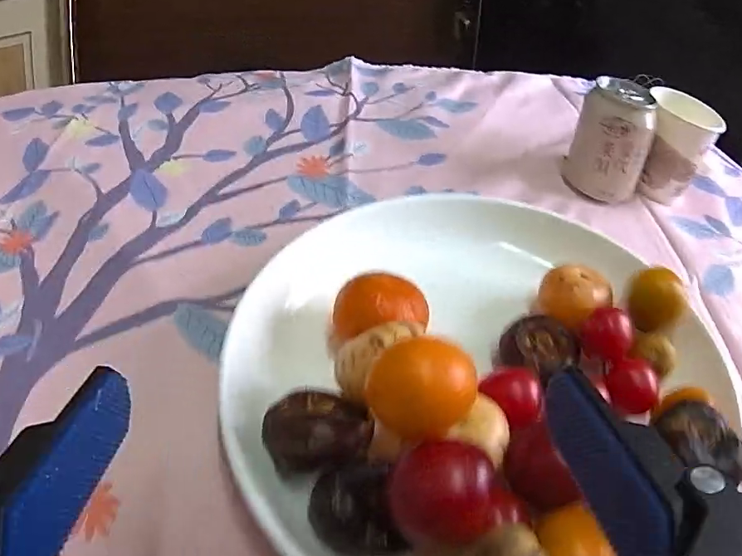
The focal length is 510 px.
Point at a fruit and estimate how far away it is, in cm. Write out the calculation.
Location: (419, 393)
Opposite edges: (388, 427), (455, 345)
Span in pixels = sqrt((455 - 388)**2 + (427 - 345)**2) = 106 px
Physical span ~ 3.5 cm
Distance = focal length * physical span / span in pixels = 510 * 3.5 / 106 = 16.8 cm
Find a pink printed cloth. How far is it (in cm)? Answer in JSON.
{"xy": [105, 228], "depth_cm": 31.7}
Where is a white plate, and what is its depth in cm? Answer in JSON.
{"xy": [479, 255], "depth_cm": 30.0}
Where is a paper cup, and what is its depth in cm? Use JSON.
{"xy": [686, 124], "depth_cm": 32.5}
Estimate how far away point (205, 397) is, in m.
0.23
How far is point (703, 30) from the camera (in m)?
0.98
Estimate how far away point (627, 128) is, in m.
0.33
